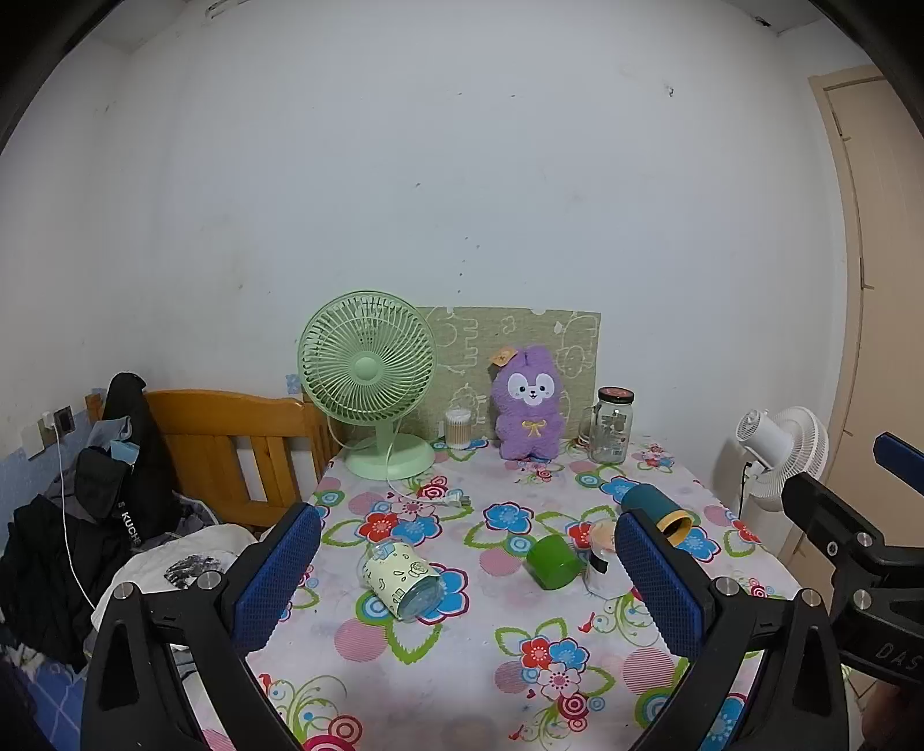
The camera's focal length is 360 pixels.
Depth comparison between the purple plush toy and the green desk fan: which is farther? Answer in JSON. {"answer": "purple plush toy"}
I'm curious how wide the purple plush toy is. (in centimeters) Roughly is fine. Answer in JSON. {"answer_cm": 12}
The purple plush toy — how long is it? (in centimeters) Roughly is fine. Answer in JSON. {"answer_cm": 21}
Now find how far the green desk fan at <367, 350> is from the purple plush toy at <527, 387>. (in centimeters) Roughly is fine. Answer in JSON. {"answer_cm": 32}
